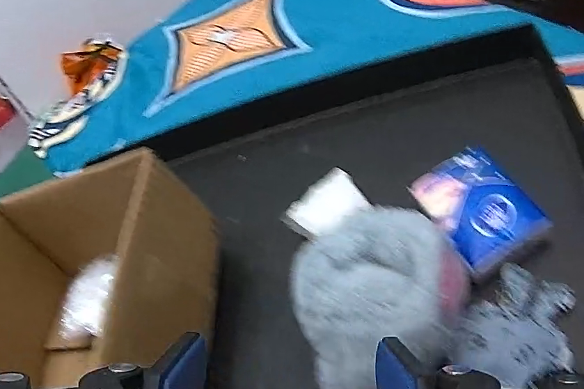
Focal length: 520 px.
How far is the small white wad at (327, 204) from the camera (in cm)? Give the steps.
True size ~ 4.5 cm
Edges: (293, 230), (355, 184)
Apparent size = sqrt((355 - 293)**2 + (230 - 184)**2) = 77 px
Distance = focal length * true size / apparent size = 520 * 4.5 / 77 = 30.4 cm
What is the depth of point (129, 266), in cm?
24.9
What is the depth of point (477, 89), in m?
0.34
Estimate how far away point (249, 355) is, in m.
0.29
